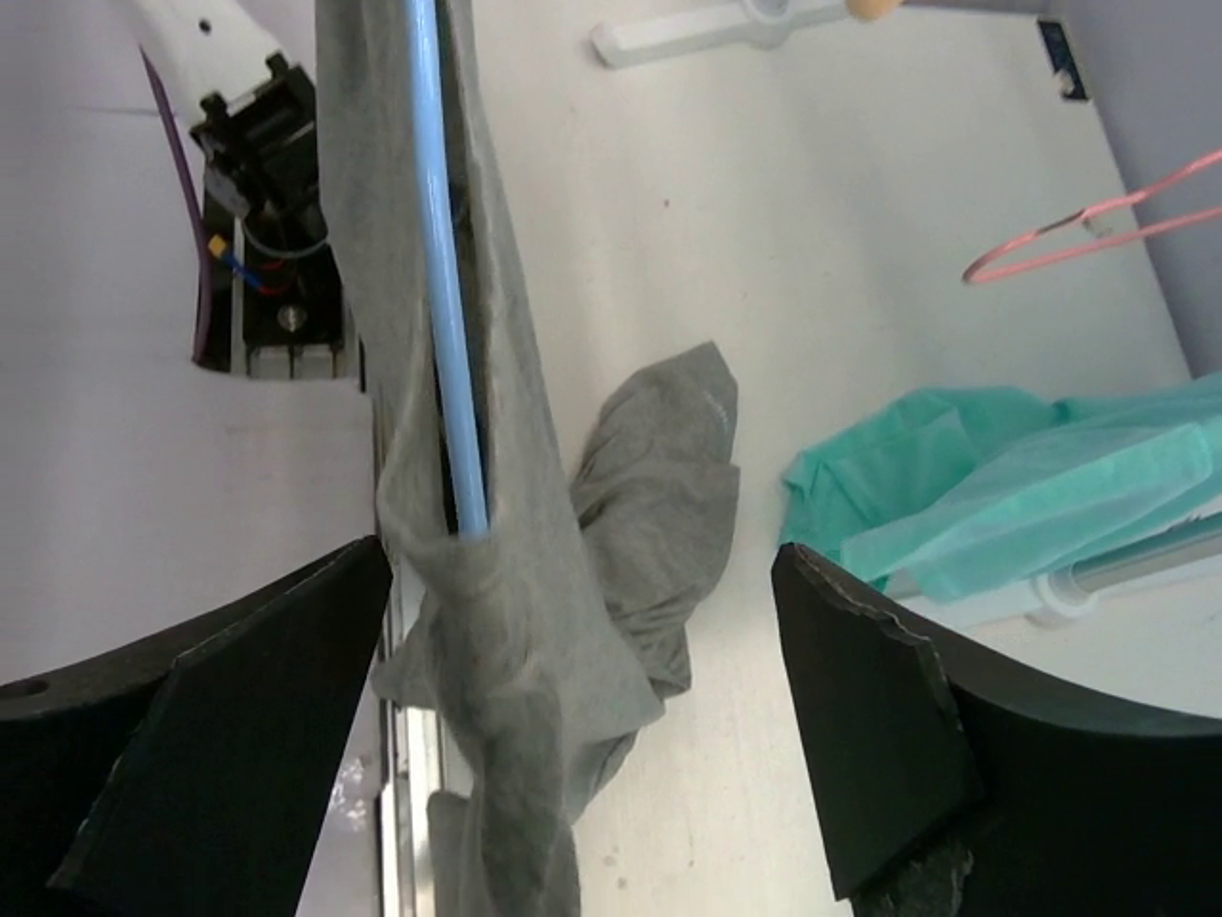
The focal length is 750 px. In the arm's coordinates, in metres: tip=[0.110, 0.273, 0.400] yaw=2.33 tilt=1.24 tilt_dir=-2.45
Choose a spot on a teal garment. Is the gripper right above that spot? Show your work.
Teal garment: pixel (1138, 457)
Spot straight below the gripper: (492, 682)
Error right in the image ≈ 0.213 m
Error up in the image ≈ 0.061 m
Image right, in the arm's axes = (cos(yaw), sin(yaw)) = (cos(2.33), sin(2.33)) = (-0.688, 0.725)
Image up, in the arm's axes = (-sin(yaw), cos(yaw)) = (-0.725, -0.688)
Move = error right × image right + error up × image up = 0.213 × (-0.688, 0.725) + 0.061 × (-0.725, -0.688) = (-0.191, 0.112) m
Goal = tip + move = (0.110, 0.273) + (-0.191, 0.112) = (-0.081, 0.385) m
Distance to move = √((-0.191)² + 0.112²) = 0.221 m
Lined up (within 0.02 m)? 0.221 ≥ 0.02, so no
